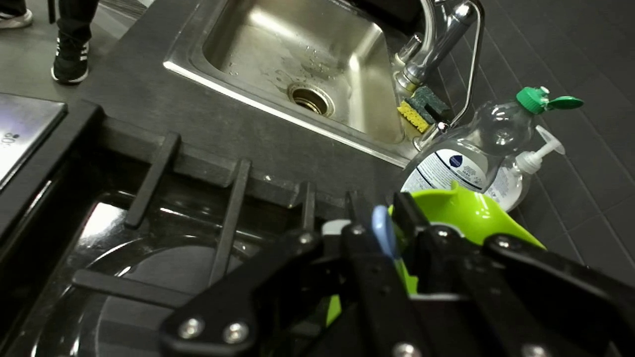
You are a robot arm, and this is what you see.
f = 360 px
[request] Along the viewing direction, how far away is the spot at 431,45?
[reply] Roughly 71.2 cm.
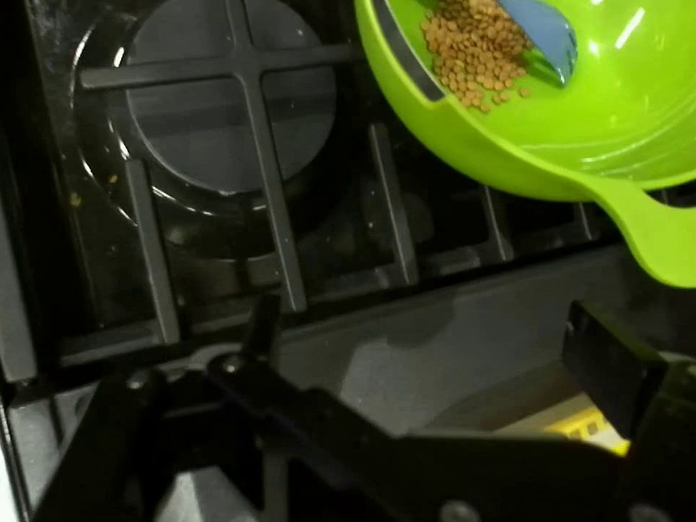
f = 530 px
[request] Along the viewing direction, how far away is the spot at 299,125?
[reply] Roughly 26.8 cm.
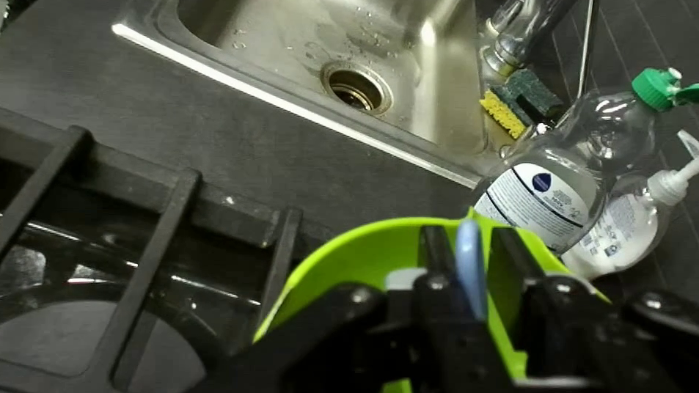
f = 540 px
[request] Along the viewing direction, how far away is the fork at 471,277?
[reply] Roughly 13.7 cm.
